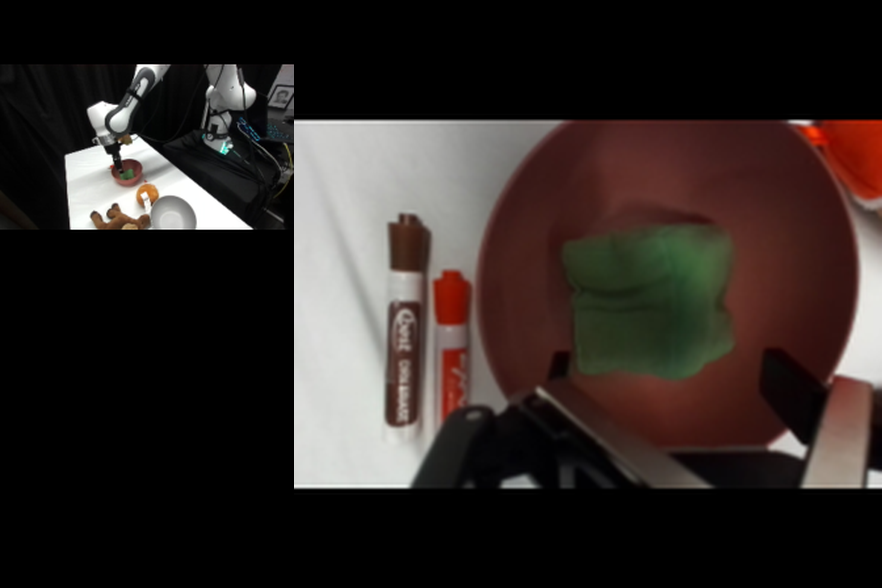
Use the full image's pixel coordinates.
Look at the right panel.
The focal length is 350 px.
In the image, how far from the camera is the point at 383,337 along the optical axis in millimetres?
201

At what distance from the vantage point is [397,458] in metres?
0.210

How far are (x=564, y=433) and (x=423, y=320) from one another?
13.9 cm

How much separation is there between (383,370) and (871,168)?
0.290 m

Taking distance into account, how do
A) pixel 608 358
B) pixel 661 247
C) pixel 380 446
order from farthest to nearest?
pixel 380 446
pixel 608 358
pixel 661 247

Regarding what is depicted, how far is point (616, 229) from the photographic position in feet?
0.674

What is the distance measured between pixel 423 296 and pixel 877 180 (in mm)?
253

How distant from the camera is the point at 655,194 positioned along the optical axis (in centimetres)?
20.0

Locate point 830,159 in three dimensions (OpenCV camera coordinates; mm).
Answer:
(141, -78, 205)

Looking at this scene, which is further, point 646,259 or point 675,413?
point 675,413

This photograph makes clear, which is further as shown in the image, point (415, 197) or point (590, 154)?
point (415, 197)

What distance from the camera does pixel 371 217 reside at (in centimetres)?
19.4

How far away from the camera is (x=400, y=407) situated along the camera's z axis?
191 millimetres

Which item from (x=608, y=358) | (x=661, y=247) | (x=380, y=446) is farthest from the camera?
(x=380, y=446)

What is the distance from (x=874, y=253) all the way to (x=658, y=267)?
6.68 inches

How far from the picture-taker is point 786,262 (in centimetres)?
18.9

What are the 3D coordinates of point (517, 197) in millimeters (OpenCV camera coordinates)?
(-29, -40, 149)

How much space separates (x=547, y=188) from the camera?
165 millimetres

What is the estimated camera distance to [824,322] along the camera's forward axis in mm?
174

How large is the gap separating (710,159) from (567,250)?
0.085 m

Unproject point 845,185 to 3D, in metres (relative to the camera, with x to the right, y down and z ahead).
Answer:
(0.154, -0.065, 0.210)

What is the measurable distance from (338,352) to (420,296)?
0.059 m

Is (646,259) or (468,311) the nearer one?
(646,259)
